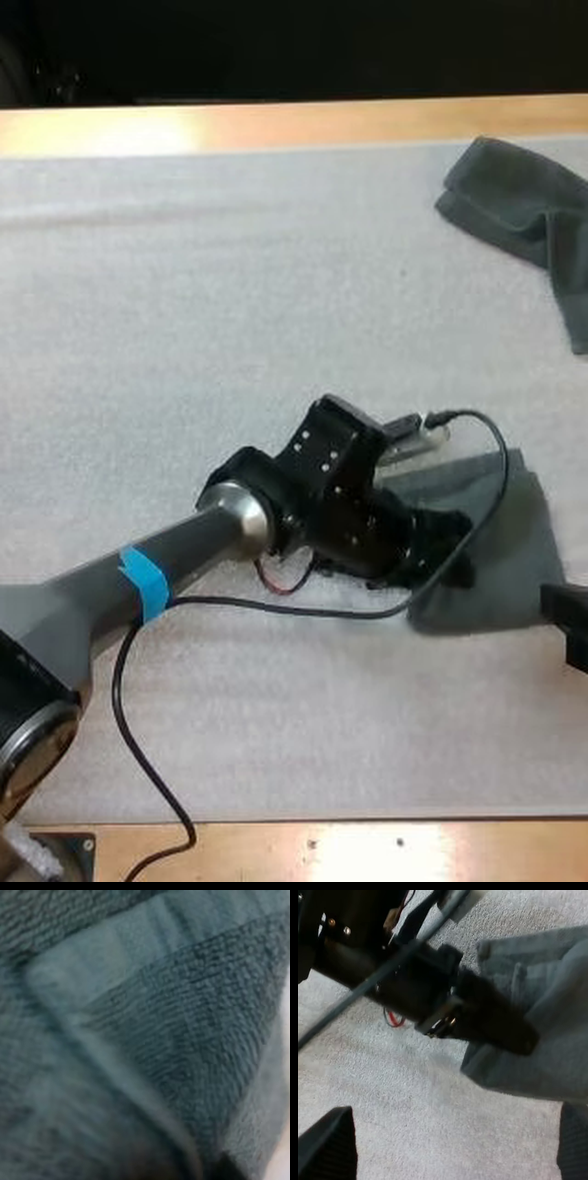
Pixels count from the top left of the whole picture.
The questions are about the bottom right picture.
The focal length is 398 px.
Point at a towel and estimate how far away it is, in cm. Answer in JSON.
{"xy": [573, 1029], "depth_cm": 32.6}
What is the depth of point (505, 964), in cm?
39.3
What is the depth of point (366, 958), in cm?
23.2
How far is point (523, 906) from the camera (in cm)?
41.1
